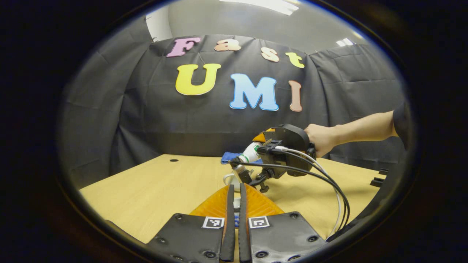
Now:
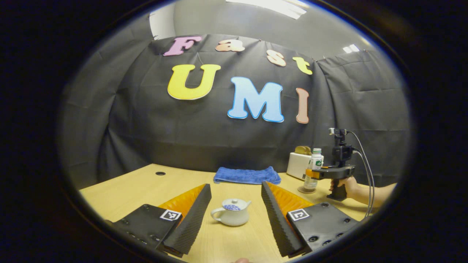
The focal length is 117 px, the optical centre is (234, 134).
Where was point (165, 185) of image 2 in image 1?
[180, 167]
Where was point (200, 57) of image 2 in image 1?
[201, 57]
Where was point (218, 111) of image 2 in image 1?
[221, 104]
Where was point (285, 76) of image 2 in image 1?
[278, 70]
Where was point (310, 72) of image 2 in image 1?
[303, 66]
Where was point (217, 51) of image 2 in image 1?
[216, 51]
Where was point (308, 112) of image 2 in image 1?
[301, 101]
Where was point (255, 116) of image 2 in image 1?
[253, 106]
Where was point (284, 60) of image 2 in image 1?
[277, 56]
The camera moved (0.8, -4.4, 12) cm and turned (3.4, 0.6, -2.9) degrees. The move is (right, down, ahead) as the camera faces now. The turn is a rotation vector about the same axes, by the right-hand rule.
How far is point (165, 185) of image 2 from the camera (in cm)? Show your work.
In image 1: (180, 167)
Lens distortion: too large to triangulate
Depth ≈ 40.7 cm
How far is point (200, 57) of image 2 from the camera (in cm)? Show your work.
In image 1: (201, 57)
Lens distortion: too large to triangulate
Depth ≈ 69.2 cm
